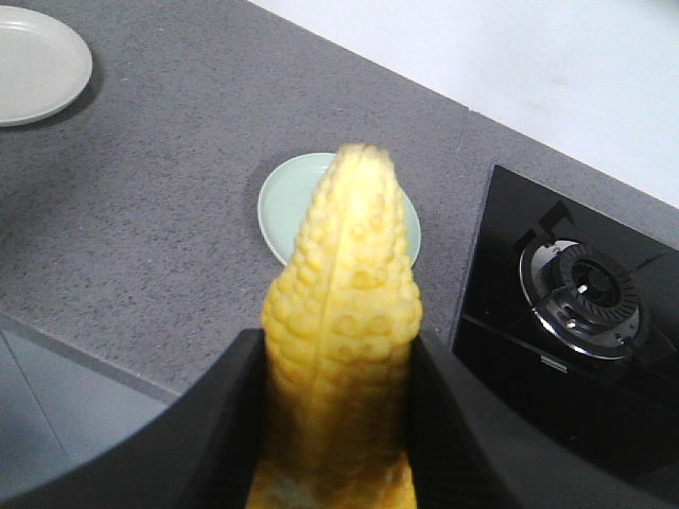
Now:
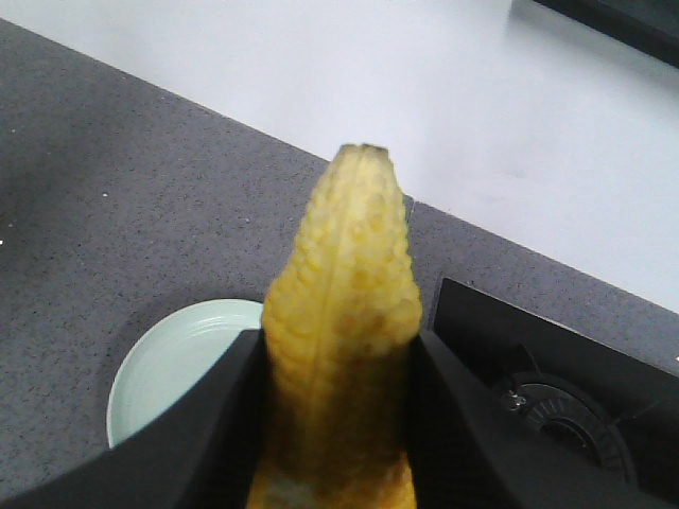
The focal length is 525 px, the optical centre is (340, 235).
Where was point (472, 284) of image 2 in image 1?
[518, 172]
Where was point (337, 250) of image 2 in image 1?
moved
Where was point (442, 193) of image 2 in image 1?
[494, 102]
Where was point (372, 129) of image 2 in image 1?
[441, 43]
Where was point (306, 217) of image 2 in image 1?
moved
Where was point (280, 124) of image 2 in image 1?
[363, 41]
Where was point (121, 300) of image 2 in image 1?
[252, 151]
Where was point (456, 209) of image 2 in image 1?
[505, 117]
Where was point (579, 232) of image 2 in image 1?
[607, 135]
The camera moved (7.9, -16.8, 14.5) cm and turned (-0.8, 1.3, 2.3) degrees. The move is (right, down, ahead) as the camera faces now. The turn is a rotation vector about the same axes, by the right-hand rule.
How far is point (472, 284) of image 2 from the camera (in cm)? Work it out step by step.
Same point in image 1: (518, 172)
Lens distortion: small
With the camera's turn undone = (518, 172) rotated by (0.8, -1.3, -2.3) degrees = (502, 158)
Parallax in y = 158 − 284 = -126 px
Pixels from centre = 158 − 235 = -77 px
Depth = (focal length × move down − pixels from centre × move ahead) ÷ parallax = (525 × (-16.8) − (-77) × 14.5) ÷ (-126) = (-8820 − (-1116.5)) ÷ (-126) = -7703.5 ÷ (-126) = 61.1 cm
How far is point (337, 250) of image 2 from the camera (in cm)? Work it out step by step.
Same point in image 1: it moved, so can't triangulate
Estimated depth ≈ 10.0 cm
